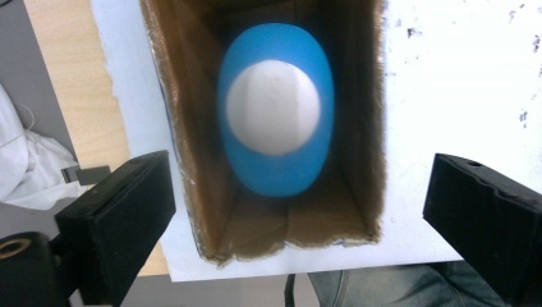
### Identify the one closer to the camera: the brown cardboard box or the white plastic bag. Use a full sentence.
Of the brown cardboard box and the white plastic bag, the shallower in depth is the brown cardboard box.

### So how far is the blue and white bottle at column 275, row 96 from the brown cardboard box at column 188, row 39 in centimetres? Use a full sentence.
A string stretched from the blue and white bottle at column 275, row 96 to the brown cardboard box at column 188, row 39 would measure 9.5 centimeters.

